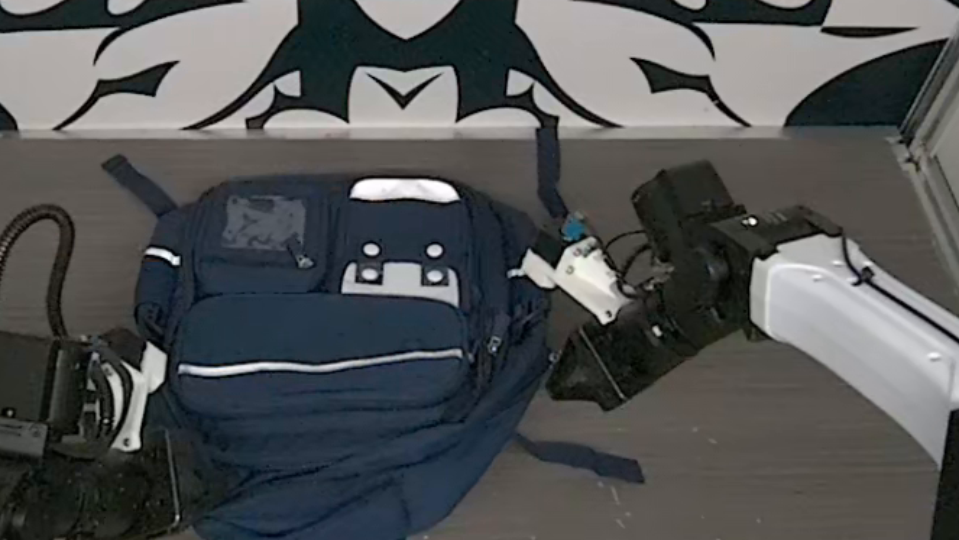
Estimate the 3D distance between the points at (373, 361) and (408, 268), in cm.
15.6
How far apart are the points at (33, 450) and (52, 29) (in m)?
0.69
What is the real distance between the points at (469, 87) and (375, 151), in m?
0.13
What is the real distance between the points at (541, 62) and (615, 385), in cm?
51.8
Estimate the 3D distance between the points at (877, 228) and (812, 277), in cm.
62.5
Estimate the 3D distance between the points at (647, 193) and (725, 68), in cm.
49.2
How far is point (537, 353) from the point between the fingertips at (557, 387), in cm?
4.2
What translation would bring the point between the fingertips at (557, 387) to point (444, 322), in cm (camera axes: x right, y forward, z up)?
-9.3, 3.1, 5.3
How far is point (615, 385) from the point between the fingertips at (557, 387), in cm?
11.3
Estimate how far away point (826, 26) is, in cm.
119.4
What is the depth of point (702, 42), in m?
1.21
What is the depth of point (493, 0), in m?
1.16
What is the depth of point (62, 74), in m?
1.22
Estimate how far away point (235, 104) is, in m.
1.26
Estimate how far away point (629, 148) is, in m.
1.25
